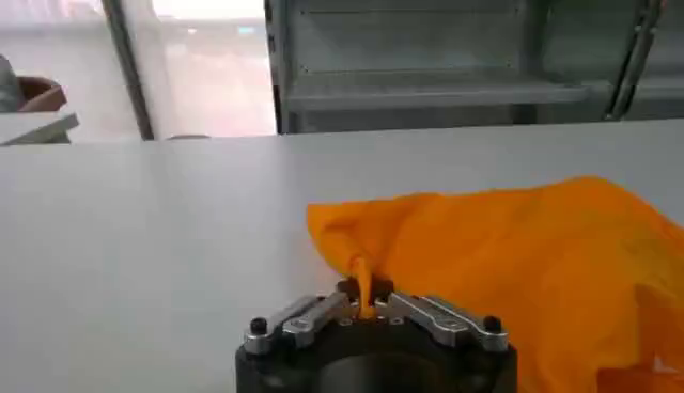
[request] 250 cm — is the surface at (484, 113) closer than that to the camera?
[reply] yes
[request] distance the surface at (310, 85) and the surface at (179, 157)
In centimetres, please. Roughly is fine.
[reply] 76 cm
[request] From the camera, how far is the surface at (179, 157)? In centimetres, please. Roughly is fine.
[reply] 44 cm
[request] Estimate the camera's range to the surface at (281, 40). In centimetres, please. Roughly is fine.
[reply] 85 cm
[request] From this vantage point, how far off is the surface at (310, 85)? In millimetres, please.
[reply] 1124 mm
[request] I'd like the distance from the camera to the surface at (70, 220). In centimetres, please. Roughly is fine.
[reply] 31 cm
